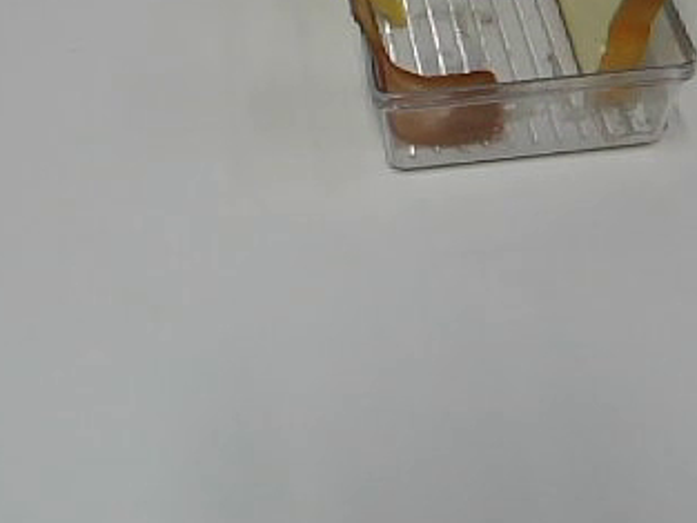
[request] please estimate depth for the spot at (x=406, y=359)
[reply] 41.9 cm
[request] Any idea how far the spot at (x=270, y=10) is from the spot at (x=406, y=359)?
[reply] 21.8 cm
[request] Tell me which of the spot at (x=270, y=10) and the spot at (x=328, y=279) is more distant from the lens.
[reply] the spot at (x=270, y=10)
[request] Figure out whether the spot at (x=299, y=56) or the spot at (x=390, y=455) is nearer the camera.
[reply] the spot at (x=390, y=455)
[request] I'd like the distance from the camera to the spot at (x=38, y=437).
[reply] 40.5 cm
